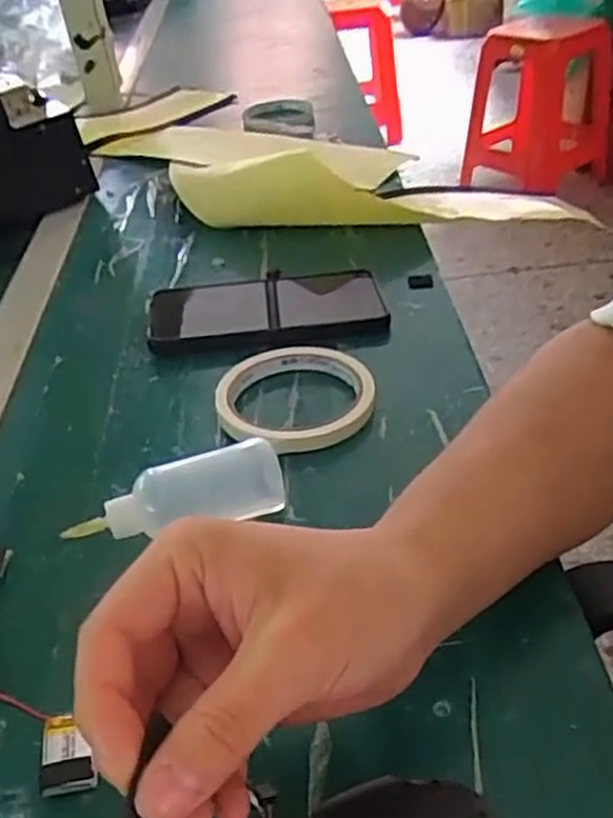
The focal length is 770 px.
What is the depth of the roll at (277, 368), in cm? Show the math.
Edges: (214, 404), (375, 394)
True size ≈ 9.6 cm
Size in pixels = √((375 - 214)² + (404 - 394)²) = 161 px
Depth = focal length · true size / size in pixels = 770 · 9.6 / 161 = 45.9 cm
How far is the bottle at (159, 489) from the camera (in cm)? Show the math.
Edges: (61, 535), (284, 483)
True size ≈ 11.4 cm
Size in pixels = √((284 - 61)² + (535 - 483)²) = 229 px
Depth = focal length · true size / size in pixels = 770 · 11.4 / 229 = 38.3 cm
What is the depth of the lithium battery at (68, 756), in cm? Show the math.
Edges: (67, 715), (67, 795)
True size ≈ 3.1 cm
Size in pixels = 795 - 715 = 80 px
Depth = focal length · true size / size in pixels = 770 · 3.1 / 80 = 29.8 cm
